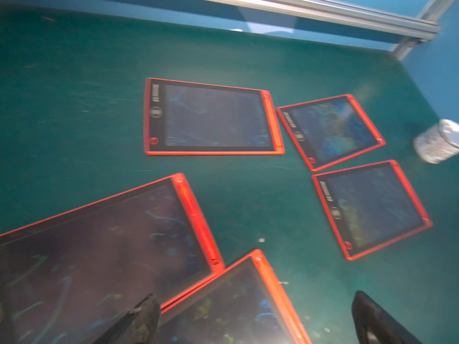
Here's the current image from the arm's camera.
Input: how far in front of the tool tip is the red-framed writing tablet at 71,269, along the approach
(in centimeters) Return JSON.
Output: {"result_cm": 8.4}
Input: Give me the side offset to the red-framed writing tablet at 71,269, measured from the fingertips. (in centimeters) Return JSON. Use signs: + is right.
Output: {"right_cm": -19.8}
